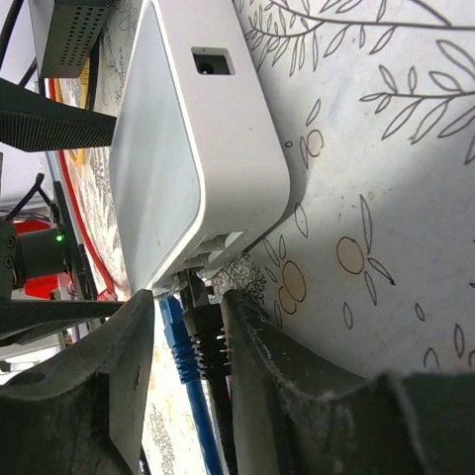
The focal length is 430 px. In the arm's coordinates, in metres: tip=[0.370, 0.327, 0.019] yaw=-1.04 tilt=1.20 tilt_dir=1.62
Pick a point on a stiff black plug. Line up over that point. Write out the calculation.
Stiff black plug: at (205, 332)
Spot straight below the gripper: (188, 294)
Offset right in the picture ≈ 0.018 m
Offset up in the picture ≈ -0.003 m
Picture right, in the arm's axes = (cos(yaw), sin(yaw)) = (cos(-1.04), sin(-1.04)) = (0.506, -0.862)
Picture up, in the arm's axes = (-sin(yaw), cos(yaw)) = (0.862, 0.506)
Move = offset right × picture right + offset up × picture up = 0.018 × (0.506, -0.862) + (-0.003) × (0.862, 0.506) = (0.007, -0.017) m
New position = tip + move = (0.370, 0.327) + (0.007, -0.017) = (0.377, 0.310) m
Length of the move = √(0.007² + (-0.017)²) = 0.018 m
Lined up before moving (within 0.02 m)? 0.018 < 0.02, so yes
